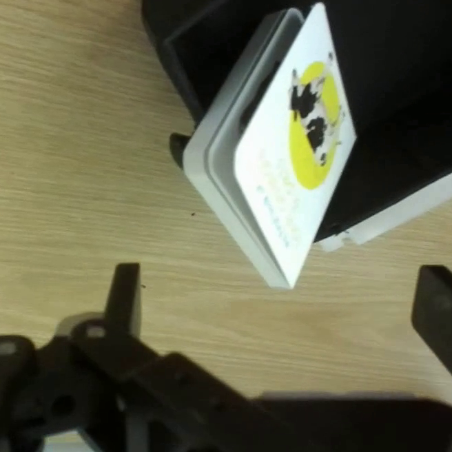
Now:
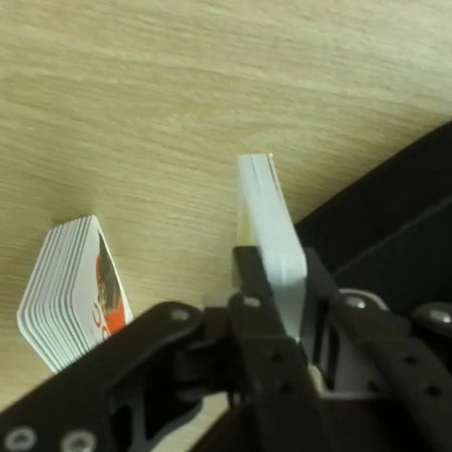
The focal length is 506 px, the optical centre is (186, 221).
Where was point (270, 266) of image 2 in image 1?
moved
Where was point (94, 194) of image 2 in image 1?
out of view
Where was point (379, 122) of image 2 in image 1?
out of view
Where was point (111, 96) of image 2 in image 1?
out of view
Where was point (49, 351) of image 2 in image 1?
out of view
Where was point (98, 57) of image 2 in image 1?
out of view
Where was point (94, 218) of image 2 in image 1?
out of view
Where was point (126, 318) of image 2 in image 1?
out of view
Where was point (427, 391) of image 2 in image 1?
on the gripper
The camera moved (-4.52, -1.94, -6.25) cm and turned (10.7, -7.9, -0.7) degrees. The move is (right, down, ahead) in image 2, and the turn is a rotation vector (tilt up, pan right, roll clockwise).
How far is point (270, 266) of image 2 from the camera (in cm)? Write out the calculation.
Match in image 1: it moved, so can't triangulate
Depth: about 15.1 cm
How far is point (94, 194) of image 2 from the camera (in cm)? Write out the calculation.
Match in image 1: out of view, so can't triangulate
Depth: about 32.5 cm
